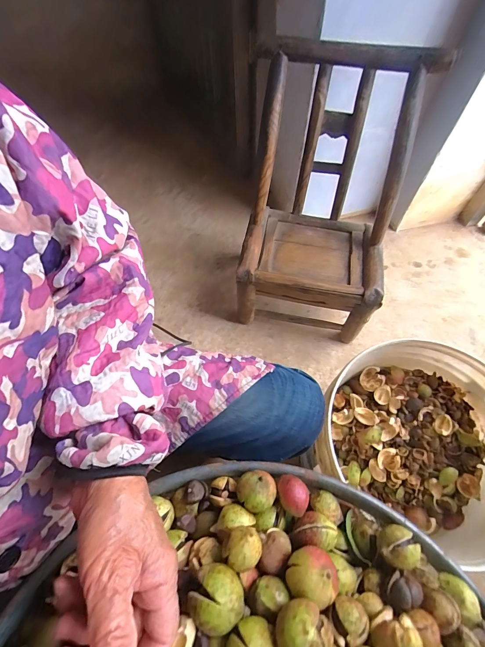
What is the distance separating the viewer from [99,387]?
9.55 inches

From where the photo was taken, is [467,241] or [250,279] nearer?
[250,279]

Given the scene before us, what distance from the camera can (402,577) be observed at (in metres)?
0.287

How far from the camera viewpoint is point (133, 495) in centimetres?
22.4

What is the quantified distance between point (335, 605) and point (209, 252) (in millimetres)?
960

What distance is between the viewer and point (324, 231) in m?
0.844

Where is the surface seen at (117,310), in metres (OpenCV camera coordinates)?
(-0.105, -0.011, 0.268)

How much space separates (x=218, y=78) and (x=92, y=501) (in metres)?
1.221

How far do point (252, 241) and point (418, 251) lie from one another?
648 mm

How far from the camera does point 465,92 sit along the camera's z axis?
757 millimetres

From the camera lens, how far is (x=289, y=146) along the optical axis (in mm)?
934

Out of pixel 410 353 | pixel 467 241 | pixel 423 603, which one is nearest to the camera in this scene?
pixel 423 603

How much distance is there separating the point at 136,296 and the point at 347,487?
0.959 ft

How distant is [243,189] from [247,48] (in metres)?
0.500

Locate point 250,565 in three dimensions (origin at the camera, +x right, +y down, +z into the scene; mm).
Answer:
(7, 206, 273)

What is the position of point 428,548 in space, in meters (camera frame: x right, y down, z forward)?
(0.183, 0.222, 0.315)

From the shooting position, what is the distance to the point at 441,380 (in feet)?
1.852

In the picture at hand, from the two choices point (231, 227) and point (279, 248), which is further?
point (231, 227)

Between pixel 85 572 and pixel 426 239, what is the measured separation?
1.242 meters

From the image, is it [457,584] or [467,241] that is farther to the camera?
[467,241]

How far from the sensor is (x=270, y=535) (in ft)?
0.978

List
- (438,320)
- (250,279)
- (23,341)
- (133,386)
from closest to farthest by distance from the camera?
1. (23,341)
2. (133,386)
3. (250,279)
4. (438,320)

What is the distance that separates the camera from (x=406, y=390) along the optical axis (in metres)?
0.570
